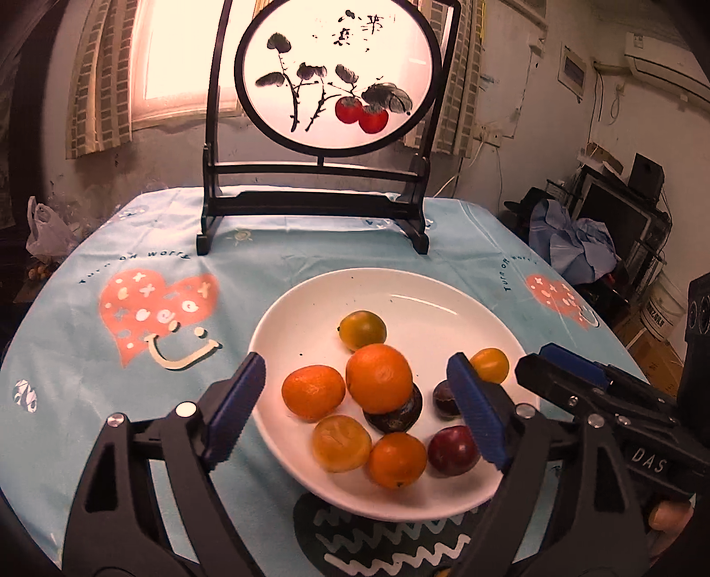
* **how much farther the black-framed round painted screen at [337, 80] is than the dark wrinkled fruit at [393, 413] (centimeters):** 13.9
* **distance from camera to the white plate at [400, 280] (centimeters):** 31.2
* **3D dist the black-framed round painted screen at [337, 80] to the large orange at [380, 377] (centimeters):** 38.0
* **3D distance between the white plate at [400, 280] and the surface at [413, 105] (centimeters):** 25.9
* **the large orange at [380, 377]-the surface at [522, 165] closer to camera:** large orange at [380, 377]
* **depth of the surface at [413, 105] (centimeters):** 33.3
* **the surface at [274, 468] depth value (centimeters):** 14.8
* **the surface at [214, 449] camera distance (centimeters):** 6.1
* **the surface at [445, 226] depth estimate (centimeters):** 53.3
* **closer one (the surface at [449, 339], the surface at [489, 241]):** surface at [449, 339]
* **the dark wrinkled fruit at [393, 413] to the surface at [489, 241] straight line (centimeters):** 43.2
